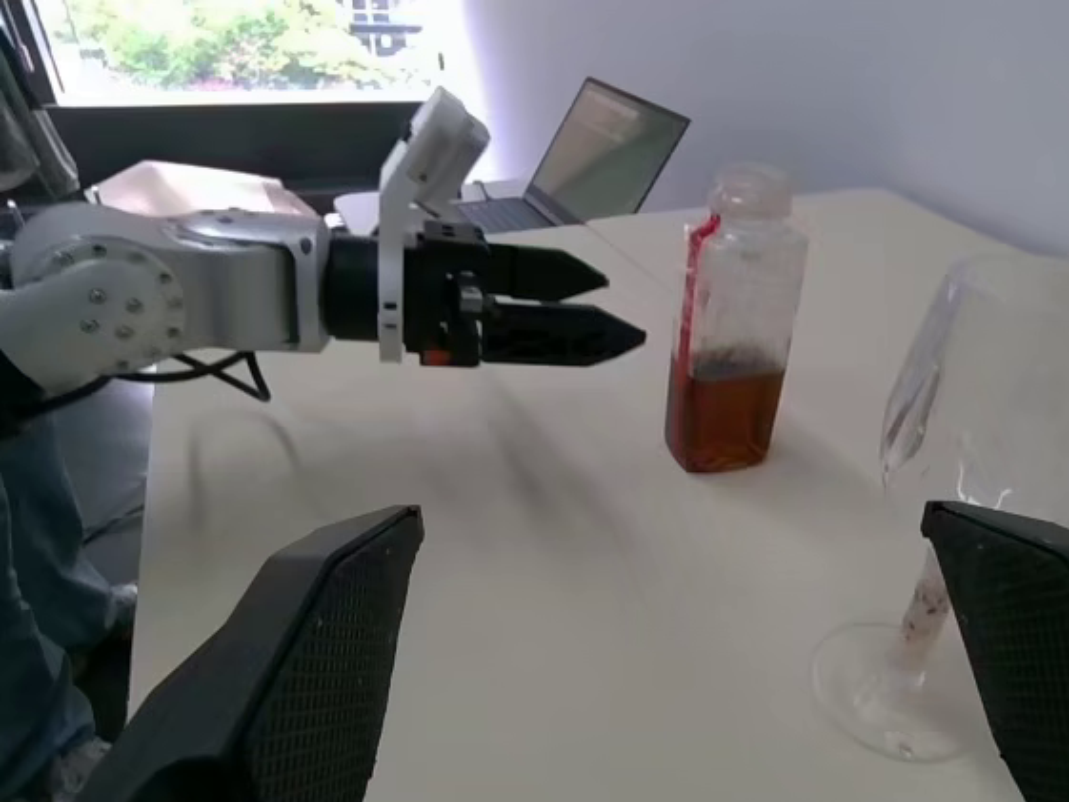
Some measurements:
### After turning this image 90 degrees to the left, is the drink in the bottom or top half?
top

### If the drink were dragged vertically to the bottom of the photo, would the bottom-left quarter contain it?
no

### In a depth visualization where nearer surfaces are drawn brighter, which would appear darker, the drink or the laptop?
the laptop

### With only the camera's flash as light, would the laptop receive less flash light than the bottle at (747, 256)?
yes

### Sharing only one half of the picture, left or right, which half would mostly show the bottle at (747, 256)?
right

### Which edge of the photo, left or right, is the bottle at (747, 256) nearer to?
right

